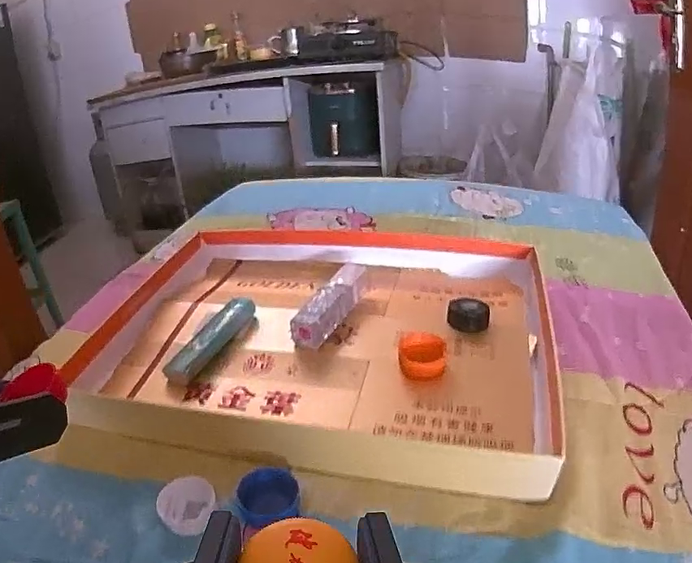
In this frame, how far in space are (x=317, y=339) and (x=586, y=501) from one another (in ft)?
0.630

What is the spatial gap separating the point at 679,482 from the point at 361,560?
0.722ft

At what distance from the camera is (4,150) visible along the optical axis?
2213 mm

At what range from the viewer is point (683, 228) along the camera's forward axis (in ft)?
2.698

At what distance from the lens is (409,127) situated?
2.060 meters

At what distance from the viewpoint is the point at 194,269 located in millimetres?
442

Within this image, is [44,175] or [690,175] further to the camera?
[44,175]

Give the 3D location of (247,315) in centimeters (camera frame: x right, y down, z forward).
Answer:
(-7.0, 2.4, 35.5)

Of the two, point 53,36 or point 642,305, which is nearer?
point 642,305

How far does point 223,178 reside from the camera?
83.70 inches

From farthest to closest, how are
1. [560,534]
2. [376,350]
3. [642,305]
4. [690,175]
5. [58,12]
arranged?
1. [58,12]
2. [690,175]
3. [642,305]
4. [376,350]
5. [560,534]

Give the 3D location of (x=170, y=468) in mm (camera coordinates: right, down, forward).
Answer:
(-96, 99, 247)

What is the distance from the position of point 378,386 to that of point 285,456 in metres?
0.077

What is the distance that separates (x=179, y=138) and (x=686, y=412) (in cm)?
196.9

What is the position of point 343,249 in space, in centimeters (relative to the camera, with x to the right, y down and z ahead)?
(-0.2, -2.7, 43.2)

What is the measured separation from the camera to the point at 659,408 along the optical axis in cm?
26.8

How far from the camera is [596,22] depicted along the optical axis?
1699mm

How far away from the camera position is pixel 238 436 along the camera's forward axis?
0.243 m

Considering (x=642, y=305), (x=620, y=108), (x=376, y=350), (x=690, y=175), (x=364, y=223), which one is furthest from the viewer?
(x=620, y=108)

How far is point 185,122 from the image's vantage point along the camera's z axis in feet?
5.919

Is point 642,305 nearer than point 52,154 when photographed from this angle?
Yes

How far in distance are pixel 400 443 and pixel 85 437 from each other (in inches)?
7.71

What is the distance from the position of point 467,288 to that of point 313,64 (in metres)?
1.442
